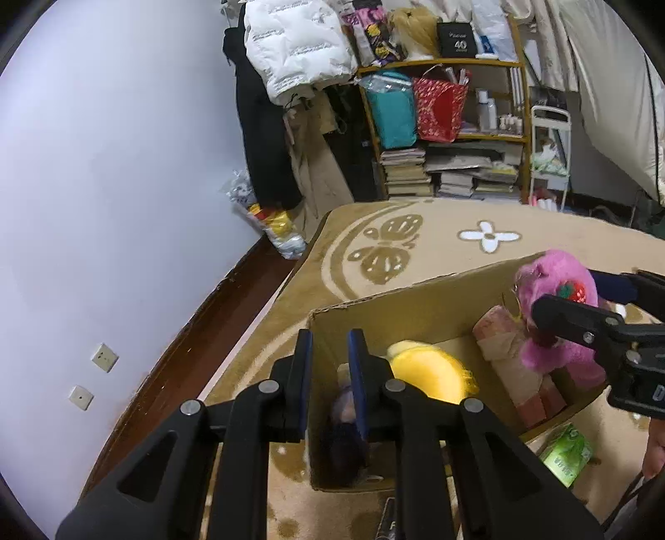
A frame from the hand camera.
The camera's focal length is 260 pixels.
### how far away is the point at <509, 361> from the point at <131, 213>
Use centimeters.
107.2 cm

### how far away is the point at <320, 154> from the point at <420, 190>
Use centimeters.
47.2 cm

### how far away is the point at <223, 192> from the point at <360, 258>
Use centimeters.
82.4 cm

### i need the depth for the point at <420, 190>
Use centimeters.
106.9 cm

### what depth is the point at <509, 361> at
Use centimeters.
19.1 cm

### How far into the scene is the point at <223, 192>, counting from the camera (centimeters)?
101.0 cm

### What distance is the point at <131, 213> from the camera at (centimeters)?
70.9 cm

